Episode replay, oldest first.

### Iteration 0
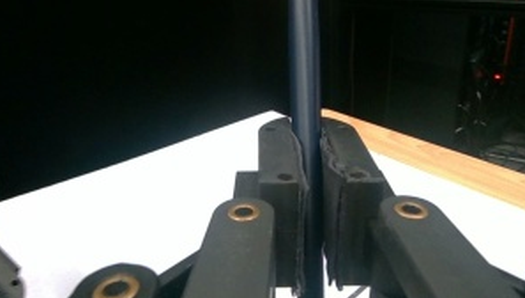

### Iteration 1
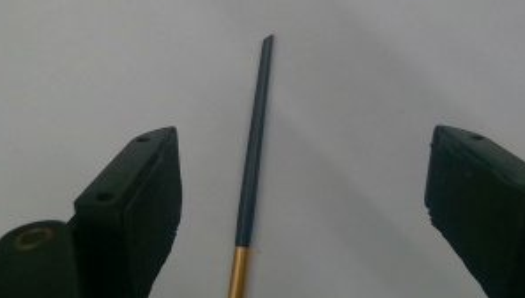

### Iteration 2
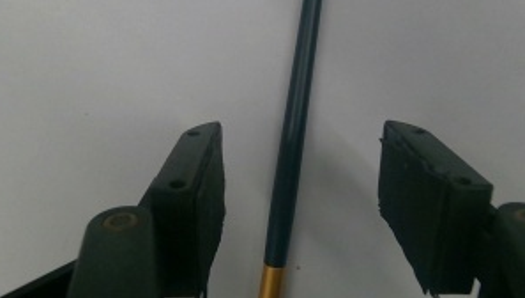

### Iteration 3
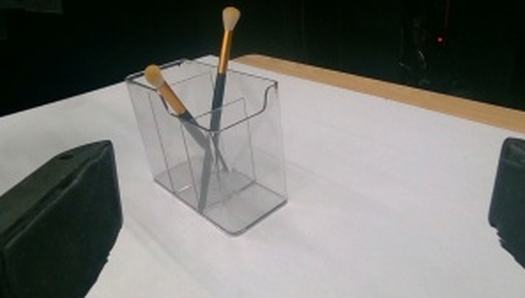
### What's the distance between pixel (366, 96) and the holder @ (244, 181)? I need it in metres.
around 0.275 metres

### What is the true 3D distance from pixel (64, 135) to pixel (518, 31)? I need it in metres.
around 1.608 metres

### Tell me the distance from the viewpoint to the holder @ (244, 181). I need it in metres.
around 0.275 metres

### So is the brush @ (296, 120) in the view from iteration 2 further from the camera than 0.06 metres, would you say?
yes

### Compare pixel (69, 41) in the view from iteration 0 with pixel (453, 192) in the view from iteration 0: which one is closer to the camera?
pixel (453, 192) in the view from iteration 0

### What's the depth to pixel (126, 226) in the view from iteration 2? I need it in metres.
around 0.065 metres

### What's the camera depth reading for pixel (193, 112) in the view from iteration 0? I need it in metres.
around 1.038 metres

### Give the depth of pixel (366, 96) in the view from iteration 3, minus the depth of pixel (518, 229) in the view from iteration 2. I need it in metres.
0.428 metres

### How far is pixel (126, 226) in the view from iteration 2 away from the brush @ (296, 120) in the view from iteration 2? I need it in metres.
around 0.072 metres

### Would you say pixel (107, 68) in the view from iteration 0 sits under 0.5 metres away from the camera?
no

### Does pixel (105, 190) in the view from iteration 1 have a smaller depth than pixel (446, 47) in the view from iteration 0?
yes

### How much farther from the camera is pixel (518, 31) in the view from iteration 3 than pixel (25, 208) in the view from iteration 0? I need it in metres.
1.030 metres

